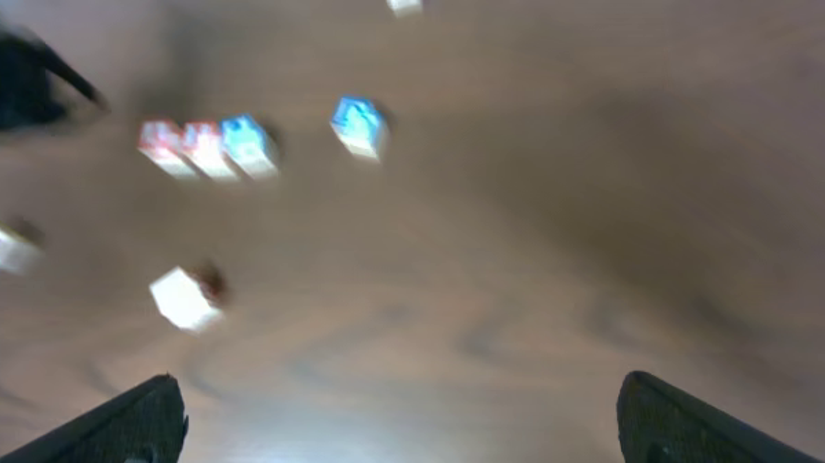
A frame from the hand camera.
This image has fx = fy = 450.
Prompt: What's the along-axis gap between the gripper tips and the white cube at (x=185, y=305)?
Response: approximately 23.9 centimetres

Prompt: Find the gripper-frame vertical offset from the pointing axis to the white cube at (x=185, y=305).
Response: down 12.5 centimetres

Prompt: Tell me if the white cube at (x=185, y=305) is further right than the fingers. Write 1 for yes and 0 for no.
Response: 0

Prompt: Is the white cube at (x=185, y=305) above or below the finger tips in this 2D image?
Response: above

